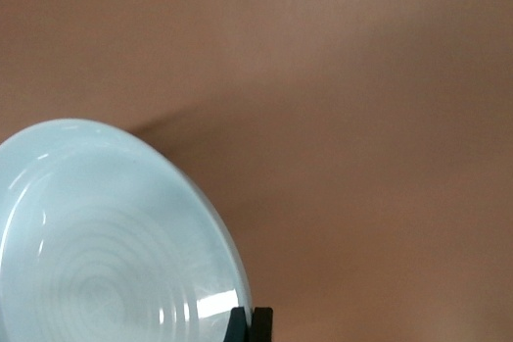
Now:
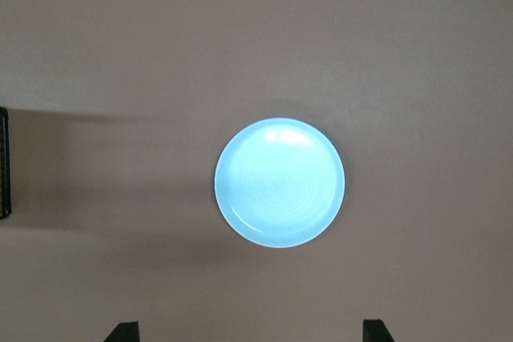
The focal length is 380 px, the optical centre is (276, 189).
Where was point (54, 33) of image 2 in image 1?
[49, 56]
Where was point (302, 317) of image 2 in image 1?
[432, 256]
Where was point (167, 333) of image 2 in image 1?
[298, 317]
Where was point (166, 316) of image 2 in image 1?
[290, 301]
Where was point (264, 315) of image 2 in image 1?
[391, 267]
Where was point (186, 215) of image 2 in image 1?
[272, 197]
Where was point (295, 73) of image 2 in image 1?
out of view
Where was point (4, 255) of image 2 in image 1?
hidden
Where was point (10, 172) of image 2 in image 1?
hidden
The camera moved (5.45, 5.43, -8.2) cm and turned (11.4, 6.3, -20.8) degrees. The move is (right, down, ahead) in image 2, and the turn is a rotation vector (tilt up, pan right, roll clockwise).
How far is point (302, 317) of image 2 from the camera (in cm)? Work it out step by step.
In image 1: (432, 256)
Lens distortion: small
Without the rotation = (432, 256) rotated by (-11.4, -6.3, 20.8) degrees = (346, 379)
Shift in y = 379 − 317 = 62 px
Pixels from centre = 379 − 189 = 190 px
Depth = (focal length × move down − pixels from centre × move ahead) ÷ shift = (380 × 5.43 − 190 × (-8.2)) ÷ 62 = (2063.4 − (-1558)) ÷ 62 = 3621.4 ÷ 62 = 58.4 cm
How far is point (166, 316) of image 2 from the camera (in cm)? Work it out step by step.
In image 1: (290, 301)
Lens distortion: small
Without the rotation = (290, 301) rotated by (-11.4, -6.3, 20.8) degrees = (189, 379)
Shift in y = 379 − 316 = 63 px
Pixels from centre = 379 − 189 = 190 px
Depth = (focal length × move down − pixels from centre × move ahead) ÷ shift = (380 × 5.43 − 190 × (-8.2)) ÷ 63 = (2063.4 − (-1558)) ÷ 63 = 3621.4 ÷ 63 = 57.5 cm
